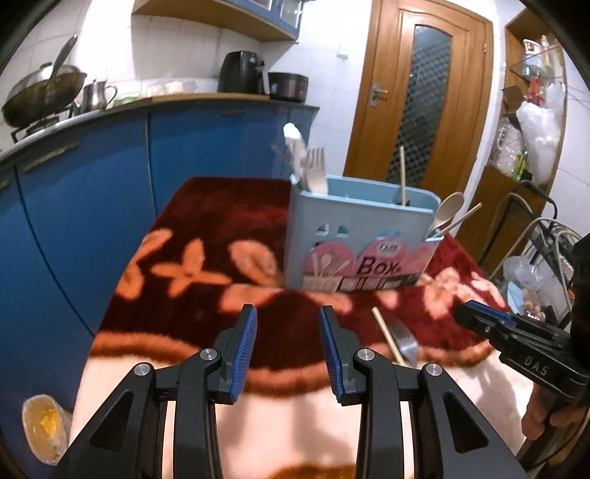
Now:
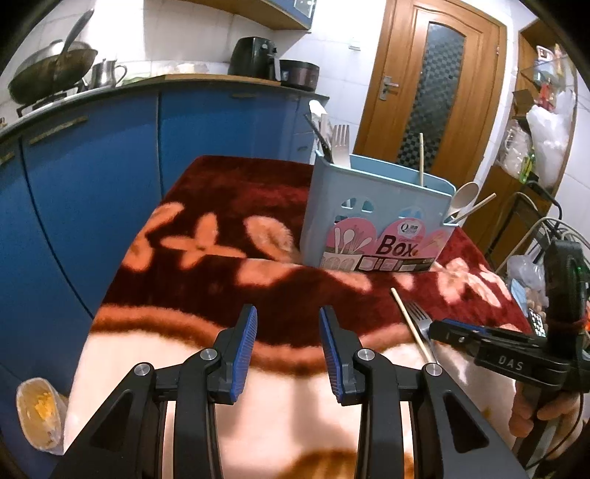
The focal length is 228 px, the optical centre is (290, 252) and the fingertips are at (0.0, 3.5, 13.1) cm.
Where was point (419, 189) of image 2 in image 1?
[395, 209]
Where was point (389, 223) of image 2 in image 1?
[367, 244]
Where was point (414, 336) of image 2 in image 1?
[395, 356]
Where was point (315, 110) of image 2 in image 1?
[289, 134]
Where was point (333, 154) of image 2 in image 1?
[309, 178]
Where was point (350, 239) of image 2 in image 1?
[328, 263]
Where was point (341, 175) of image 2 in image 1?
[313, 202]
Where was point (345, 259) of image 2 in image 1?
[326, 281]
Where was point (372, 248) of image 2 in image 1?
[352, 269]
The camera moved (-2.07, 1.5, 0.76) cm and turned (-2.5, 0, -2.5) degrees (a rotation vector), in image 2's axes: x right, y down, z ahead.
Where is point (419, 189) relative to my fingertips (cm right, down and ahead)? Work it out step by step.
Match in image 1: (395, 209)
Lens distortion: too large to triangulate
Depth ≈ 18.3 cm
Right of the camera ≈ 12.0 cm
Down from the camera ≈ -5.9 cm
Offset = (right, down, depth) − fingertips = (12.0, -5.9, 18.3) − (0.0, 3.5, 13.1) = (12.0, -9.4, 5.2) cm
Between the fingers? no
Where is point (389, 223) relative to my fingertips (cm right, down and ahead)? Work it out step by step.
Match in image 1: (367, 244)
Lens distortion: too large to triangulate
Depth ≈ 20.6 cm
Right of the camera ≈ 9.6 cm
Down from the camera ≈ -2.8 cm
Offset = (right, down, depth) − fingertips = (9.6, -2.8, 20.6) − (0.0, 3.5, 13.1) = (9.6, -6.3, 7.5) cm
Between the fingers? no
